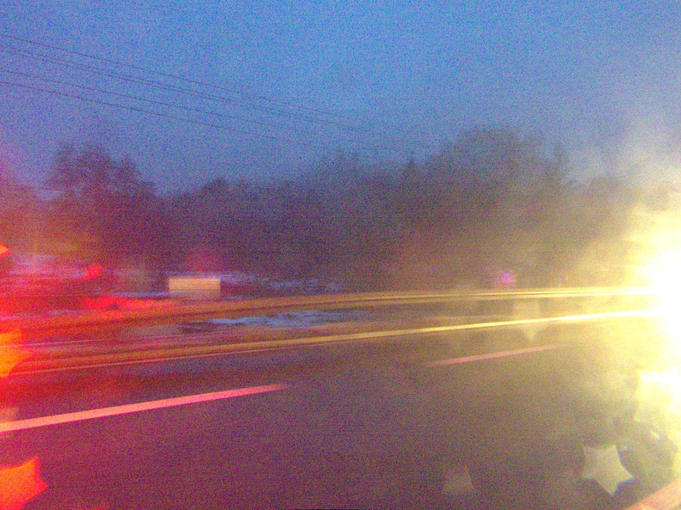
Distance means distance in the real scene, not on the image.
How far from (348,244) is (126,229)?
142 ft

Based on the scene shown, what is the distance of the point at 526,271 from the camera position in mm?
32077

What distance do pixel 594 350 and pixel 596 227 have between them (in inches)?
925

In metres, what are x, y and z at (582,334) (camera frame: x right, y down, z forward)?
(7.84, 2.49, 13.76)

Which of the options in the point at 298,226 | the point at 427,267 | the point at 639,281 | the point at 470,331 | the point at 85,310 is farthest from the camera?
the point at 298,226

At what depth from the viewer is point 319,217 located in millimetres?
71826

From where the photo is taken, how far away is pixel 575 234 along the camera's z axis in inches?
1358

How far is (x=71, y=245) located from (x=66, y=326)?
249 feet

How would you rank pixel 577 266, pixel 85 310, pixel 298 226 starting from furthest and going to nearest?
pixel 298 226 → pixel 577 266 → pixel 85 310

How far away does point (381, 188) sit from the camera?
202ft

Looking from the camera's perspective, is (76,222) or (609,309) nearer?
(609,309)

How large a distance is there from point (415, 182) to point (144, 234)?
50.4 m

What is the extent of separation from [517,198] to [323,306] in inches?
2207

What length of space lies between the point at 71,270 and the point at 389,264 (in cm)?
6859

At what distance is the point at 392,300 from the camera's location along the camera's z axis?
9774 millimetres

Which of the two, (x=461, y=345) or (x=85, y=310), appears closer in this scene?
(x=85, y=310)

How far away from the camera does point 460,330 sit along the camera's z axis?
10.2 metres

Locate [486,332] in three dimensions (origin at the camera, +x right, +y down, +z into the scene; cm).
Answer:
(372, 191, 1077)

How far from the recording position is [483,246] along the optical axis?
3090 cm

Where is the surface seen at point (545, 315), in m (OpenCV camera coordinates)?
(5.80, 1.66, 12.01)

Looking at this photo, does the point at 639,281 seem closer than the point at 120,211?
Yes

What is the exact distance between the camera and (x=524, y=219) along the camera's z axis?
215 ft

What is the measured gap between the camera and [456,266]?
2914cm
